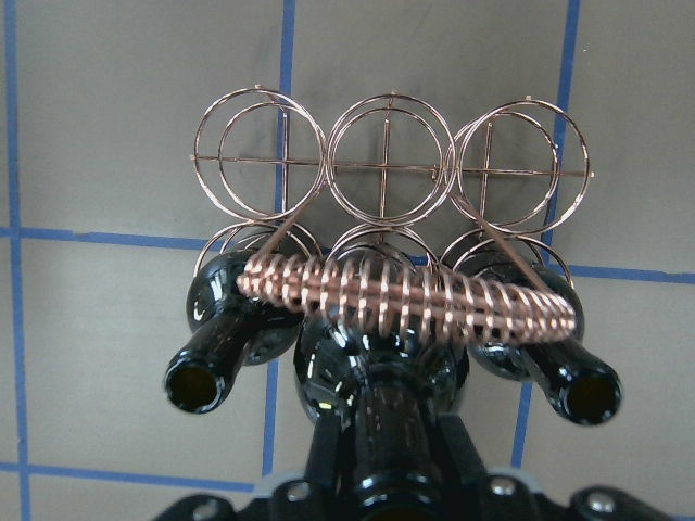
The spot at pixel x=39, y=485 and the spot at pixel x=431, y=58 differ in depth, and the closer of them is the spot at pixel x=431, y=58.
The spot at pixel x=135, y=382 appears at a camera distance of 19.1in.
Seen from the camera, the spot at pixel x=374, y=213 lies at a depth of 17.7in.
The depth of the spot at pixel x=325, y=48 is 16.9in.
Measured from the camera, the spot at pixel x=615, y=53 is 16.6in away.
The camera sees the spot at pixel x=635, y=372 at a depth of 18.3in.
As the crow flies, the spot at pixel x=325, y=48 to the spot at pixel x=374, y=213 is 5.8in.
